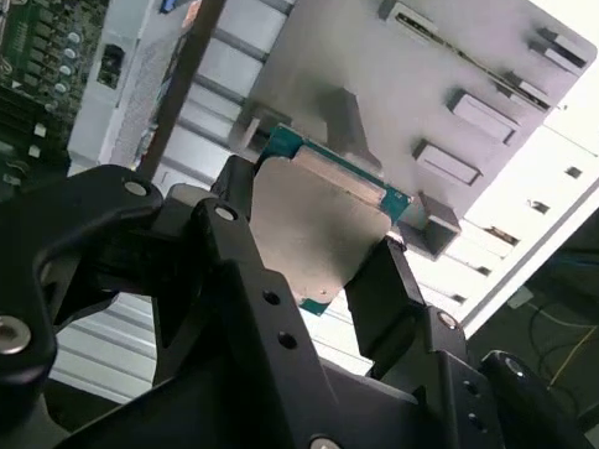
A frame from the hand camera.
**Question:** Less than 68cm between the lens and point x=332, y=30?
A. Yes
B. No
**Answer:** A.

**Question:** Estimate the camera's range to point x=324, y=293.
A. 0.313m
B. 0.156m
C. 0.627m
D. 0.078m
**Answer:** B.

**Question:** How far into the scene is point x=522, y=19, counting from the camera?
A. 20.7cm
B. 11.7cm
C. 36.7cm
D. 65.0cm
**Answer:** C.

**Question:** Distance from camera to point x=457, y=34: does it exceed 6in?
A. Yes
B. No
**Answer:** A.

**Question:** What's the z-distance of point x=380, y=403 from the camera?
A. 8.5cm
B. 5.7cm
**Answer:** A.

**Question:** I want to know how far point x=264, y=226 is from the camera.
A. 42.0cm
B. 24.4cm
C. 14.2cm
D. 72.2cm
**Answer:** C.

